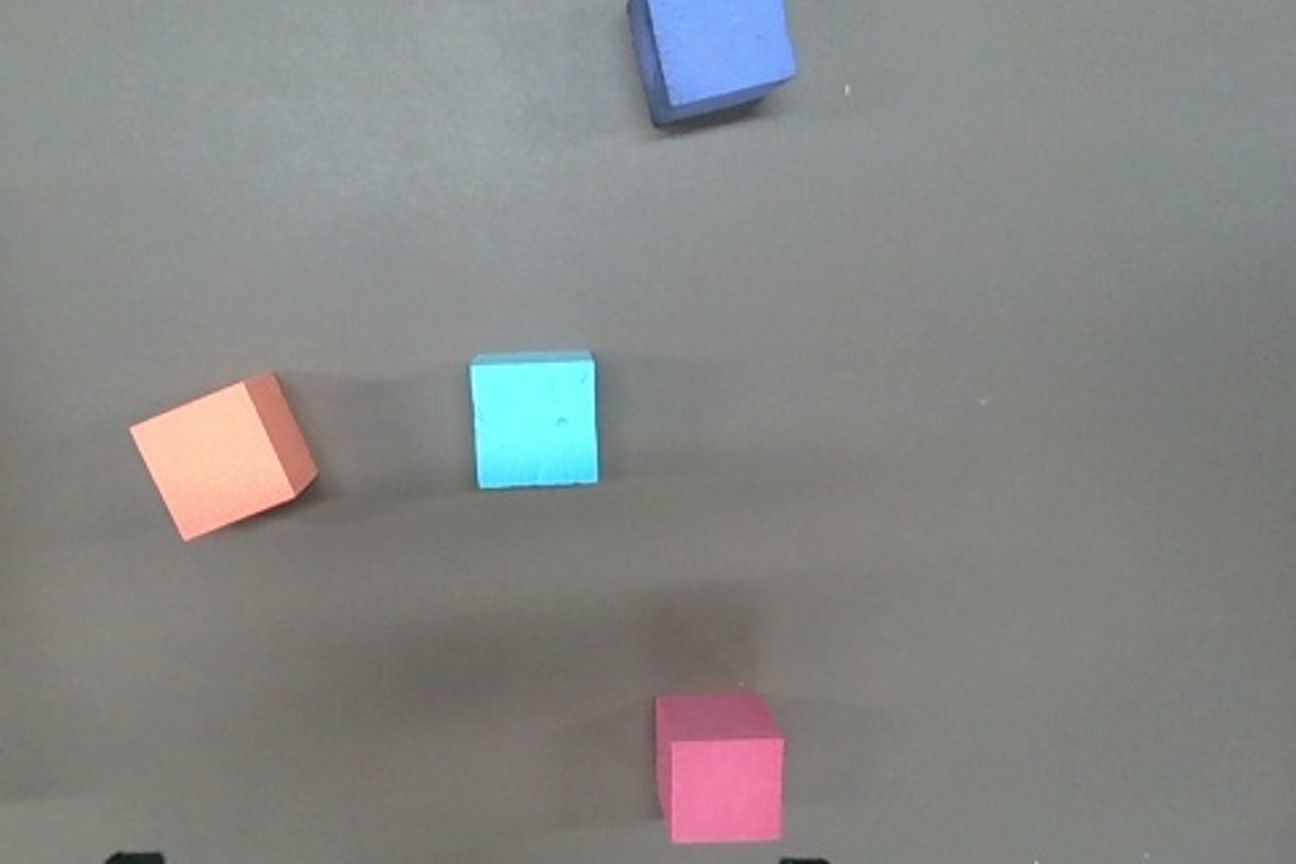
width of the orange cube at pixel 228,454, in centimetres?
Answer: ~7.3 centimetres.
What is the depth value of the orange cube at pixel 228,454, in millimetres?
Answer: ~490 millimetres.
